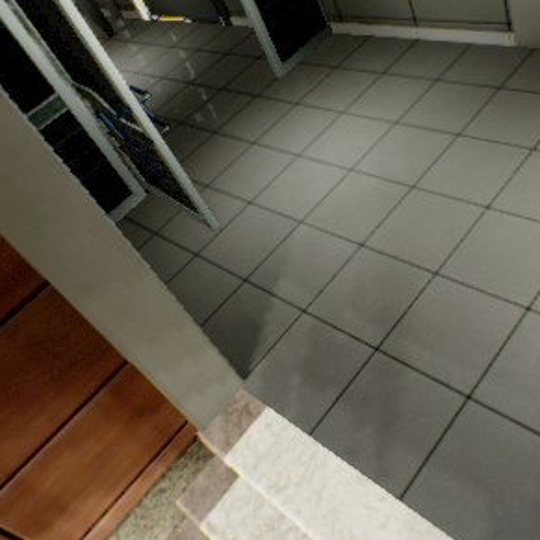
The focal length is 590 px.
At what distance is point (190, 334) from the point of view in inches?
104

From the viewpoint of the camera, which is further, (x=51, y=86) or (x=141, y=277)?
(x=51, y=86)

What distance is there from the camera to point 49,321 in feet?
7.34

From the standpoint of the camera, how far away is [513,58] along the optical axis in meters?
3.83

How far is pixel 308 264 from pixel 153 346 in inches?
44.1

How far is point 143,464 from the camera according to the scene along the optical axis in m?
2.75

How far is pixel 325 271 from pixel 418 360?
814 millimetres

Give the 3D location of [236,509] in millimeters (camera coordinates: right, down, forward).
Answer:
(-132, 1056, 2745)

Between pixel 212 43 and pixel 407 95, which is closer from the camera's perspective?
pixel 407 95

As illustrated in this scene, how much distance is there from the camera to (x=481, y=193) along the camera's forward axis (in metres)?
3.13

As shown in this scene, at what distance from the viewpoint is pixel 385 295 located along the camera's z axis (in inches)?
116

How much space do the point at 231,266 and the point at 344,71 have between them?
2.05 metres

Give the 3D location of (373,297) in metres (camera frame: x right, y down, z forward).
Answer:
(0.54, 0.13, 2.97)

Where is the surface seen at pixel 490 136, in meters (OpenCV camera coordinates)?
(1.33, -0.81, 3.41)

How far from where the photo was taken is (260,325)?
10.4 ft

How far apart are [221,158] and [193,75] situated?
5.54ft

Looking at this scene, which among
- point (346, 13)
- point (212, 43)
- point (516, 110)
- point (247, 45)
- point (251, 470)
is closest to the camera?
point (251, 470)

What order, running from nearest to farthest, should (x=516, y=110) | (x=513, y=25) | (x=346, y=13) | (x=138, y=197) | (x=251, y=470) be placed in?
1. (x=251, y=470)
2. (x=516, y=110)
3. (x=513, y=25)
4. (x=138, y=197)
5. (x=346, y=13)

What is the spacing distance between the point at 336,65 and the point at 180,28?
2804 mm

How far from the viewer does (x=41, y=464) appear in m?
2.42

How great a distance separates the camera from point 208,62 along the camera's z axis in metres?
5.84

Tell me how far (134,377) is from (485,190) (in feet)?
6.65

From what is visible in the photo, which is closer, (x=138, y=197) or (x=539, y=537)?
(x=539, y=537)
